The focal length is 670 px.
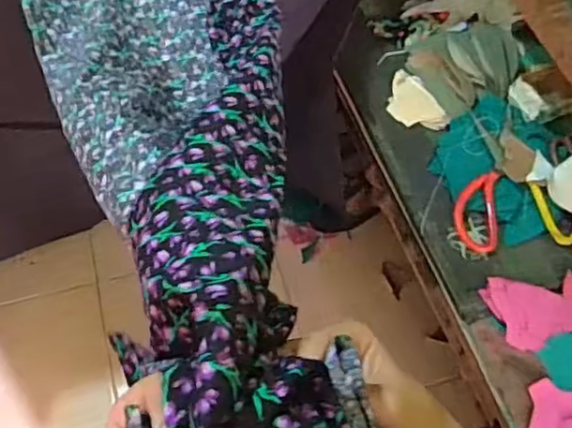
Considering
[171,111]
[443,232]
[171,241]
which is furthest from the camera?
[443,232]

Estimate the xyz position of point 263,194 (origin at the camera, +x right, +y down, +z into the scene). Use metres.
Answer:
(-0.015, -0.013, 0.428)

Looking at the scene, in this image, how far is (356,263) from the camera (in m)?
1.443

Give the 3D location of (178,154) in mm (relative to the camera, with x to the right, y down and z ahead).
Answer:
(-72, -40, 439)

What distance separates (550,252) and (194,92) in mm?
486

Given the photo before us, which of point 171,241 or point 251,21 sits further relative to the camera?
point 251,21

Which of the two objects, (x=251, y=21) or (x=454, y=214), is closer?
(x=251, y=21)

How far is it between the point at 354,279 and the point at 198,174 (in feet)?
3.454

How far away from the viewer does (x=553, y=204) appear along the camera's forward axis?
85.4cm

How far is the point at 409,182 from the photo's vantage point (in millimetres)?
875

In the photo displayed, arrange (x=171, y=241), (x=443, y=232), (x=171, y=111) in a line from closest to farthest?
(x=171, y=241), (x=171, y=111), (x=443, y=232)

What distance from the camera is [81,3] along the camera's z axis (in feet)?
2.250

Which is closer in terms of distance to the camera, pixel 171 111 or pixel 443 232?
pixel 171 111

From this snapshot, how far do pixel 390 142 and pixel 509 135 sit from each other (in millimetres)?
150

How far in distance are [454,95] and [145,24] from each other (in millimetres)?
445

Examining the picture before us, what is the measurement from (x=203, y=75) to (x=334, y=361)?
0.377 metres

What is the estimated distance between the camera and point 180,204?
0.398 m

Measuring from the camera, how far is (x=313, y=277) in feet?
4.798

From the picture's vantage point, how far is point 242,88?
0.496 meters

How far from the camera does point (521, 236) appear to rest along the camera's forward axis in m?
0.845

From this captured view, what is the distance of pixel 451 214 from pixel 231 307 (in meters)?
0.575

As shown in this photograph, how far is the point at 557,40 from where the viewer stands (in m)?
0.705

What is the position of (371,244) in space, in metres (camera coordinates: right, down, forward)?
(0.178, 0.064, 1.436)
